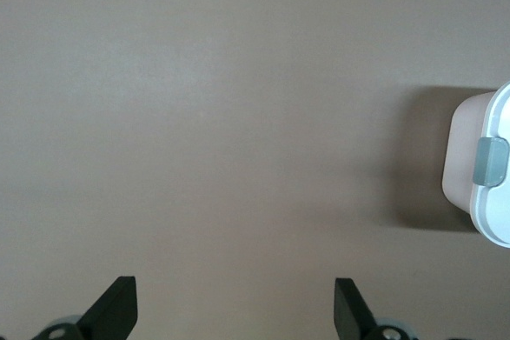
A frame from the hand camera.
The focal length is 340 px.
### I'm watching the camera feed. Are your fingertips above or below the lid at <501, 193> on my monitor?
In the photo, the fingertips are below the lid at <501, 193>.

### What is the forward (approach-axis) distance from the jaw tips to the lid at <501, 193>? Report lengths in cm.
29.0 centimetres or so.

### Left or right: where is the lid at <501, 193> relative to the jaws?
Confirmed: right.

